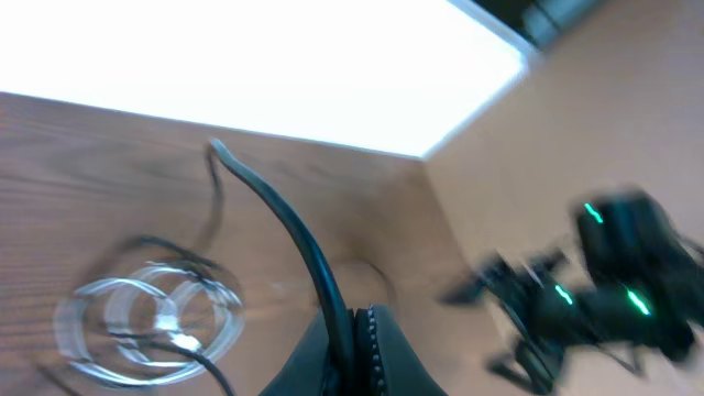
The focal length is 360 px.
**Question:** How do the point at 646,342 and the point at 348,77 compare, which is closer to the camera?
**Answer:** That's the point at 646,342.

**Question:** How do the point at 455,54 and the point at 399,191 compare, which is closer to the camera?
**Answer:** That's the point at 455,54.

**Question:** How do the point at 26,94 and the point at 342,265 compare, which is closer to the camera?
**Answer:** That's the point at 26,94.

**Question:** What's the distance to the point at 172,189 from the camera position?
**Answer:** Maybe 529 millimeters.

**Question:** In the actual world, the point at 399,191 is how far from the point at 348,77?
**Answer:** Straight line: 330 millimeters.

